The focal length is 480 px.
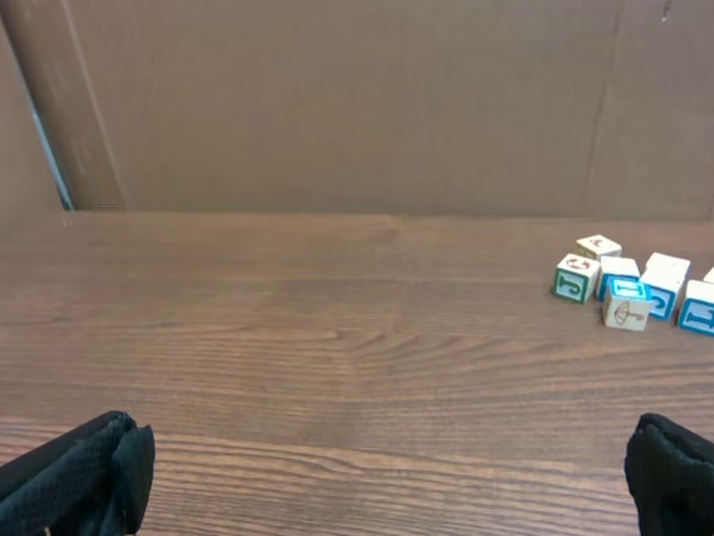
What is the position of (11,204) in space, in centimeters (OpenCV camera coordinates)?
(-45.8, -8.4, 64.9)

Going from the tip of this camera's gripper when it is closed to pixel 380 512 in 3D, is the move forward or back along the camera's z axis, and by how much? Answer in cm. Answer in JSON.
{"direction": "forward", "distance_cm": 16.5}

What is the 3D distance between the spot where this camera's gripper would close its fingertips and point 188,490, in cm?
23.1

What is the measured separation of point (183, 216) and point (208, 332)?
0.980 feet

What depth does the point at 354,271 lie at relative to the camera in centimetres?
49.8

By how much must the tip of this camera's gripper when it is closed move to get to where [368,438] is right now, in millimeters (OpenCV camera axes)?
(5, 74, 210)

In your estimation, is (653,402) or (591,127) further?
(591,127)

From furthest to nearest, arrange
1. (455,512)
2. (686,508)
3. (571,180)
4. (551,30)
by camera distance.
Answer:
1. (571,180)
2. (551,30)
3. (455,512)
4. (686,508)

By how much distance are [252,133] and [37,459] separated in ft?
1.917

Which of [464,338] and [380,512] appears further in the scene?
[464,338]

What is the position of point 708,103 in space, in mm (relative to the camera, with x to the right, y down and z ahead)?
(379, -177, 505)

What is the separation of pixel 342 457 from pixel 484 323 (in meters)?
0.173

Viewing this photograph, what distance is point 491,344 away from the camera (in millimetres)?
379

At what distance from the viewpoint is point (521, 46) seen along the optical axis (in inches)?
19.99

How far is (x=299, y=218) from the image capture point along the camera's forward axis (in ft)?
2.087

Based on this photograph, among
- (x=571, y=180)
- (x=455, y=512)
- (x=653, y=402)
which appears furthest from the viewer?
(x=571, y=180)

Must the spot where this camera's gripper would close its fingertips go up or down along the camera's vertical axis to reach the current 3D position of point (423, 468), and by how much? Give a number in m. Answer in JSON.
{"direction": "down", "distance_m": 0.084}

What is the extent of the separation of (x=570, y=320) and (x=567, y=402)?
9.8cm

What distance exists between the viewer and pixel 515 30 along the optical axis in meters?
0.501

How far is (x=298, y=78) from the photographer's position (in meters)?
0.570

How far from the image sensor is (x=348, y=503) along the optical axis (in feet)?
0.874

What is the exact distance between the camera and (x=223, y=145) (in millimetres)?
632

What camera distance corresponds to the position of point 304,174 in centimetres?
63.2

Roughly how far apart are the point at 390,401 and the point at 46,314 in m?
0.347

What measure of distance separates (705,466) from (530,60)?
52.7cm

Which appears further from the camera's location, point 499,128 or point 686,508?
point 499,128

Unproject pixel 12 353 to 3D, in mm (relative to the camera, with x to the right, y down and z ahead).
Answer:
(-290, 72, 412)
